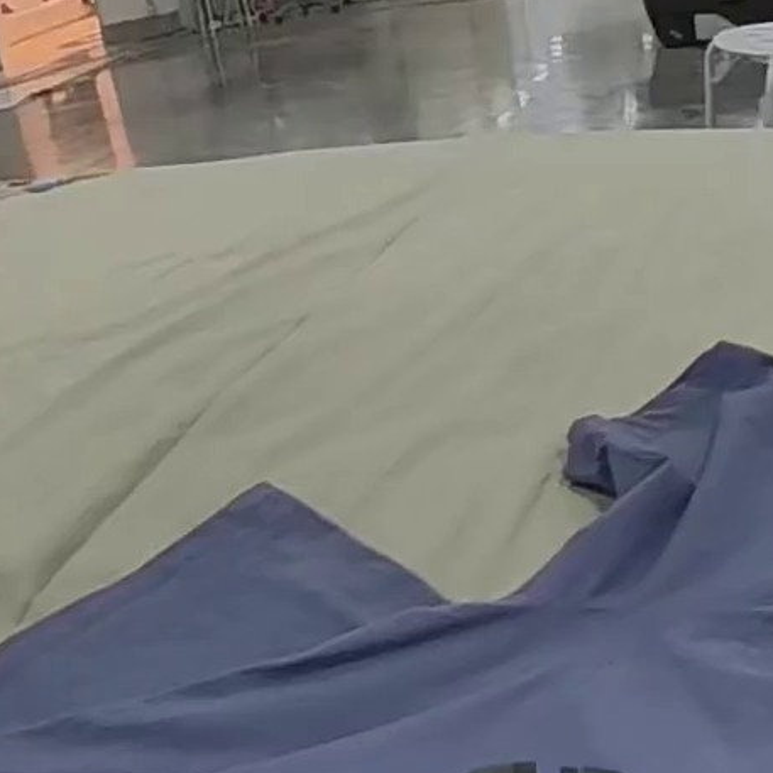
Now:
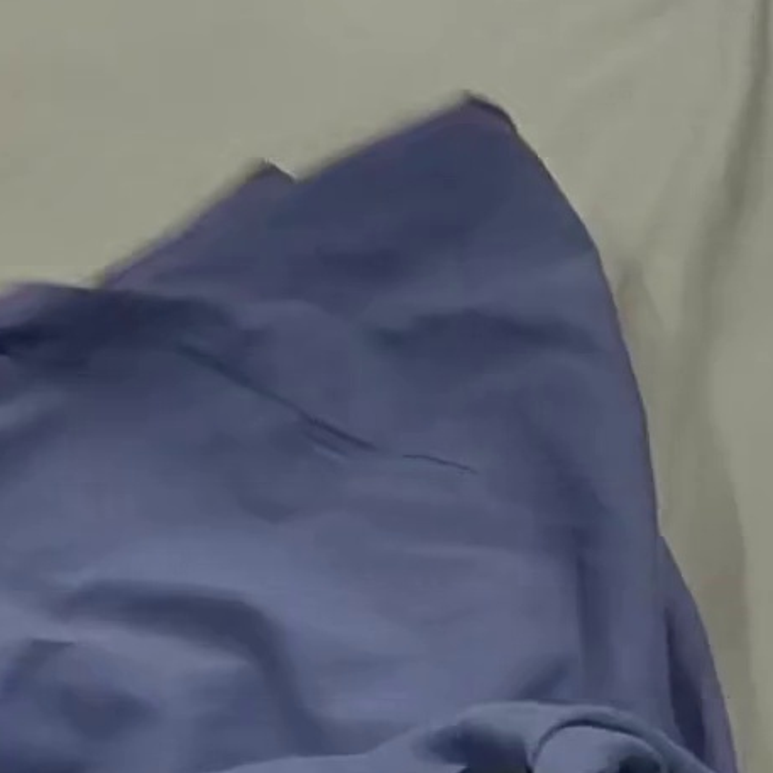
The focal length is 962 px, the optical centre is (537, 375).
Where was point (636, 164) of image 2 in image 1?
out of view
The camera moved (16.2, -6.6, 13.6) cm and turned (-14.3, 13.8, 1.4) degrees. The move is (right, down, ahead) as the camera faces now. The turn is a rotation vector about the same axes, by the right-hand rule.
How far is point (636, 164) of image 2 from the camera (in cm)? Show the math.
Same point in image 1: out of view, so can't triangulate
Depth ≈ 41.3 cm
